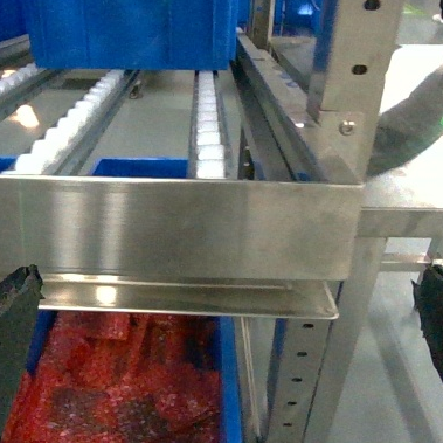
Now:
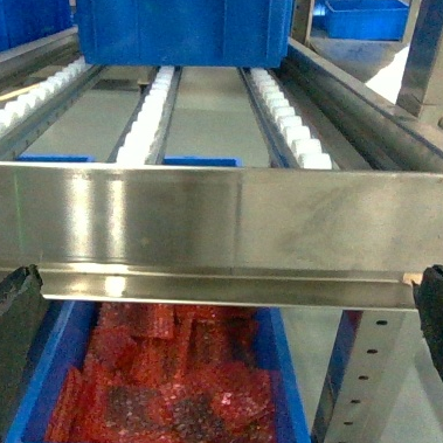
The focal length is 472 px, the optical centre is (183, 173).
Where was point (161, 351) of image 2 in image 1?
[114, 352]
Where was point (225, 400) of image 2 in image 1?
[169, 401]
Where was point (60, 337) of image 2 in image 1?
hidden
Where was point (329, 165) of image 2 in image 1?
[218, 172]
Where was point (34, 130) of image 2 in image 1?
out of view
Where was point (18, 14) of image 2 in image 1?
out of view
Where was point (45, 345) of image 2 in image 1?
out of view
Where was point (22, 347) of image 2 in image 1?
on the gripper
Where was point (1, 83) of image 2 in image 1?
out of view
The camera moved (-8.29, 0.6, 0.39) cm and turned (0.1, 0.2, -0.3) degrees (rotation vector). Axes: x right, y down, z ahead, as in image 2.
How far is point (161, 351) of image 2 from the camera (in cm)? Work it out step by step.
In image 1: (114, 352)
Lens distortion: small
With the camera's turn undone = (114, 352) rotated by (-0.1, -0.2, 0.3) degrees = (111, 353)
Disparity in x = 111 - 161 = -50 px
Pixels from centre = 111 - 183 = -72 px
Depth = (focal length * move right - pixels from centre * move ahead) / disparity = (472 * (-8.29) - (-72) * 0.39) / (-50) = (-3912.88 - (-28.08)) / (-50) = -3884.8 / (-50) = 77.7 cm
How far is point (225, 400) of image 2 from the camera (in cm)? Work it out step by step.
In image 1: (169, 401)
Lens distortion: small
With the camera's turn undone = (169, 401) rotated by (-0.1, -0.2, 0.3) degrees = (166, 402)
Disparity in x = 166 - 225 = -59 px
Pixels from centre = 166 - 183 = -17 px
Depth = (focal length * move right - pixels from centre * move ahead) / disparity = (472 * (-8.29) - (-17) * 0.39) / (-59) = (-3912.88 - (-6.63)) / (-59) = -3906.25 / (-59) = 66.2 cm
